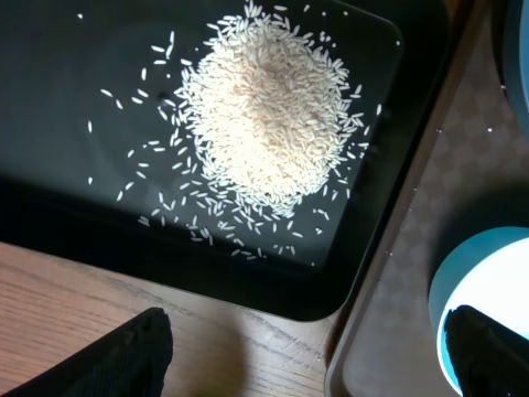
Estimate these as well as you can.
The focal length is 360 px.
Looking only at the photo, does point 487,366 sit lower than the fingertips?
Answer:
yes
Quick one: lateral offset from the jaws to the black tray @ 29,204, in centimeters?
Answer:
16.8 cm to the left
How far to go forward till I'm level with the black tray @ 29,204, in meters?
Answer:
0.121 m
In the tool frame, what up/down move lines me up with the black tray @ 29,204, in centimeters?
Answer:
2.5 cm down
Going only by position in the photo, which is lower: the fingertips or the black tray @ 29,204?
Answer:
the fingertips
